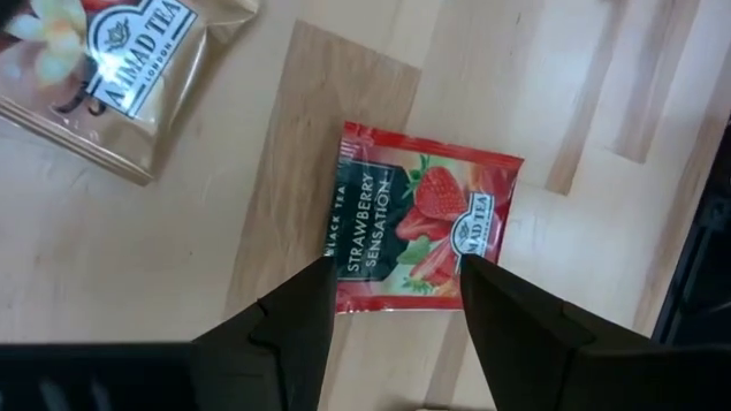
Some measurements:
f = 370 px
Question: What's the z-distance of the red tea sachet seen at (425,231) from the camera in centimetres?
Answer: 14.0 cm.

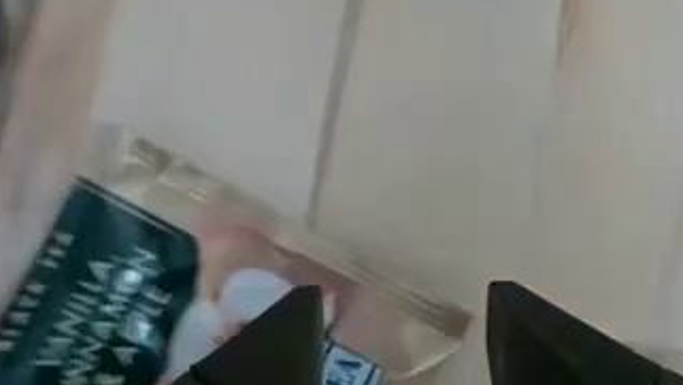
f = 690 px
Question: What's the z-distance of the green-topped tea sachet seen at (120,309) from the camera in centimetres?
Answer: 12.2 cm.

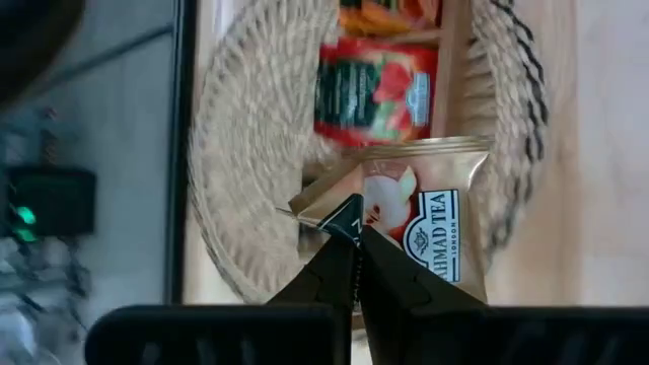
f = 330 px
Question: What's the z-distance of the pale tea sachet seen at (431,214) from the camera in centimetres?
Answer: 10.7 cm.

